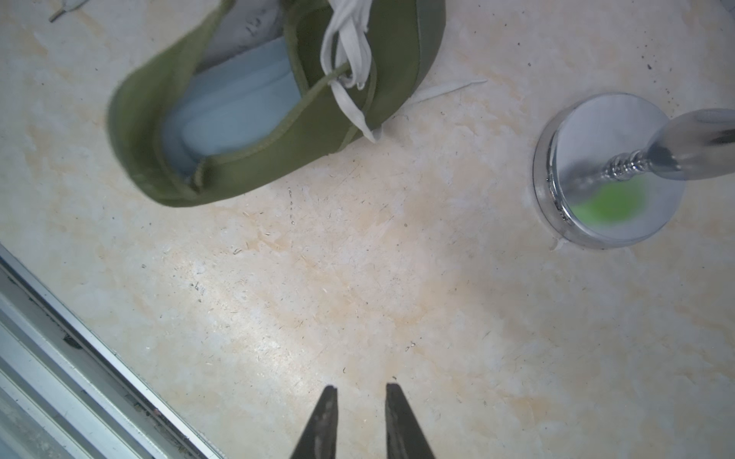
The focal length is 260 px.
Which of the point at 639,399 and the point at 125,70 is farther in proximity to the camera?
the point at 639,399

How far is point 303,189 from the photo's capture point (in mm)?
258

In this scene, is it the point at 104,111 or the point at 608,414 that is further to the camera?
the point at 608,414

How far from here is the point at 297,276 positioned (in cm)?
25.7

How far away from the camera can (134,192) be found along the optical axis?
0.25m

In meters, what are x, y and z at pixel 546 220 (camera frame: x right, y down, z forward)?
(0.192, -0.021, 0.270)

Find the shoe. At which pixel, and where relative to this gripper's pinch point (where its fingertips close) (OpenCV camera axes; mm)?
[342,131], offset (-17, -131, 105)

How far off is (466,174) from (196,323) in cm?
30.4

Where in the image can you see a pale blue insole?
[234,107]

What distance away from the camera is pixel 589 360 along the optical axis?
0.892 ft

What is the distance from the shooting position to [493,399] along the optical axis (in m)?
0.27

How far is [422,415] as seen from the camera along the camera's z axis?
10.33 inches

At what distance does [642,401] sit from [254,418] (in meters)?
0.41

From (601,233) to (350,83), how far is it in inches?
10.47

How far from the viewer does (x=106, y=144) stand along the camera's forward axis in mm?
250

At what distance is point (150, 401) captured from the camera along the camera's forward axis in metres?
0.25

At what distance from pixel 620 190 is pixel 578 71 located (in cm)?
12.6

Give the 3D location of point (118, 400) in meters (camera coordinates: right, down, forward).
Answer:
(-0.237, 0.142, 0.248)
